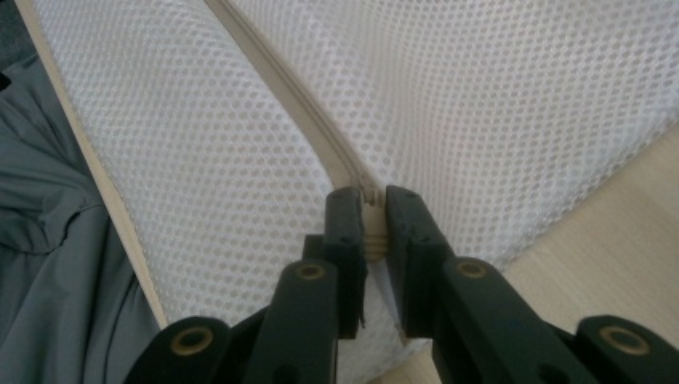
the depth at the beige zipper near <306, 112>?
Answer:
around 120 millimeters
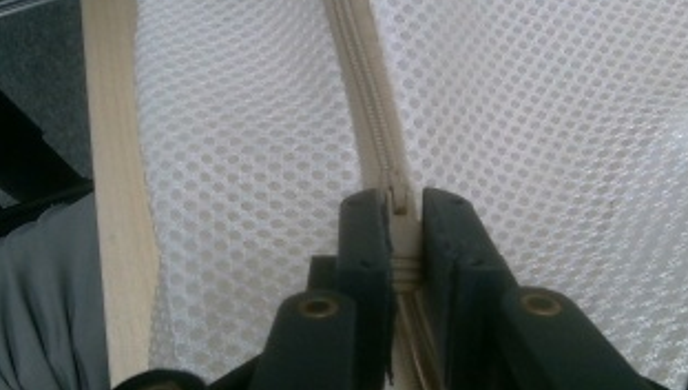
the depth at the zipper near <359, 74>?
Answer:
around 113 millimeters
